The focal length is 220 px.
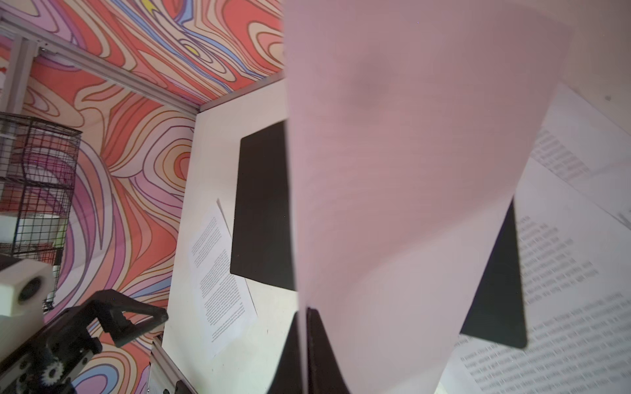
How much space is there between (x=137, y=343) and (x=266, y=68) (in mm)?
852

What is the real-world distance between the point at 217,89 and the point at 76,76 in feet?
1.127

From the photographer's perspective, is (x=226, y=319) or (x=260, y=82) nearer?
(x=226, y=319)

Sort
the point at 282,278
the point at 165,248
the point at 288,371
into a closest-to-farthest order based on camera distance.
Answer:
the point at 288,371 < the point at 282,278 < the point at 165,248

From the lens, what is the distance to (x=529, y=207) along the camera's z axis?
0.222 metres

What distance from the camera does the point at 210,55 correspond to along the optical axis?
0.522 metres

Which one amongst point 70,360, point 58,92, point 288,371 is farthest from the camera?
point 58,92

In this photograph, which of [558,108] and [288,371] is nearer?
[288,371]

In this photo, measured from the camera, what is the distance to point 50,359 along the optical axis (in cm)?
21.3

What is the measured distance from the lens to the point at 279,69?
1.728 feet

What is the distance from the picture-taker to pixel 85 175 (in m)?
0.594

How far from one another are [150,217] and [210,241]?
277 millimetres

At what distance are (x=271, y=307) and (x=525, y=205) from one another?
1.300 ft

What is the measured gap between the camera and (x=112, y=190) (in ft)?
2.091

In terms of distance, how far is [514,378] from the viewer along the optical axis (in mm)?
212

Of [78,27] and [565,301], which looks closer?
[565,301]

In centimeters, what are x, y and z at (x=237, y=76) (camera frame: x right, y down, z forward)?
(-17.7, -29.6, 57.8)

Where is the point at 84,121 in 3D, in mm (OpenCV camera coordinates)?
(-586, -190, 588)

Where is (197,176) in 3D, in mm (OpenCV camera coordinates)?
(-331, -60, 683)

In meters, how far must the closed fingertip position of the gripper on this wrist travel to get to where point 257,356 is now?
0.419

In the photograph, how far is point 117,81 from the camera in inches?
24.63

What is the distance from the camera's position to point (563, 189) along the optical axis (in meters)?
0.209

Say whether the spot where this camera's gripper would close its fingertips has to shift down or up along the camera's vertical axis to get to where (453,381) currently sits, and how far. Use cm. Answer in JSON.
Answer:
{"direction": "down", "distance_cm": 13.8}

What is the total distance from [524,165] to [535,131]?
3.3 cm

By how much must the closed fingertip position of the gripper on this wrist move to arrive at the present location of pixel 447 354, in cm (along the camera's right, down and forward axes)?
(15.8, 11.2, 14.8)

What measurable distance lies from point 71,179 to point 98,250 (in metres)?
0.199

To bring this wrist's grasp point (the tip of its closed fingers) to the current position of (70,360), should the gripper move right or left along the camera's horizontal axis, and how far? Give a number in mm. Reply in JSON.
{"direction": "left", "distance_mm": 254}
